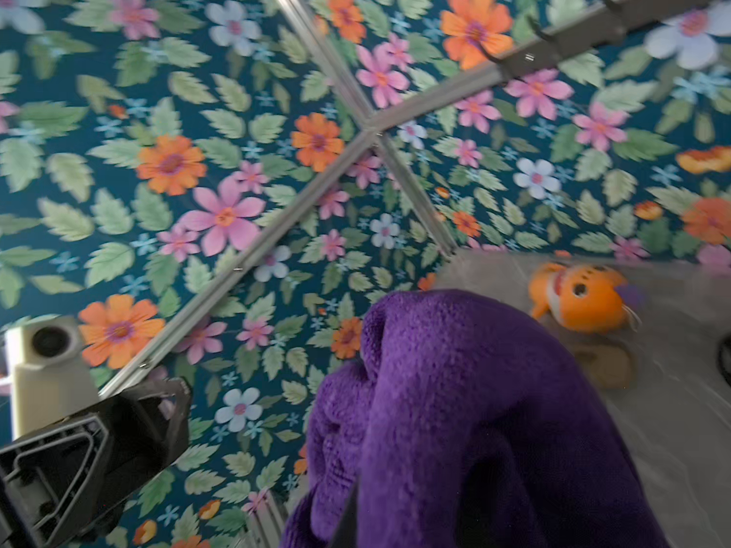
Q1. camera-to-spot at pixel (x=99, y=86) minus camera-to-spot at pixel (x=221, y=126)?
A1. -9.1cm

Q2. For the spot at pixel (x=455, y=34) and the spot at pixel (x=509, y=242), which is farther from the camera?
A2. the spot at pixel (x=509, y=242)

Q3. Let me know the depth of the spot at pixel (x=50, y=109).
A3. 54.5cm

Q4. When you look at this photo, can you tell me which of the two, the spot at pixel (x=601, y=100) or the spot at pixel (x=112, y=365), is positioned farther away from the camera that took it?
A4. the spot at pixel (x=112, y=365)

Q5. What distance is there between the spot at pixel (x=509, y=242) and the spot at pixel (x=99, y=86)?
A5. 83.7cm

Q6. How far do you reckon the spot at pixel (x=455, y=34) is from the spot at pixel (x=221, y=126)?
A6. 45.5cm

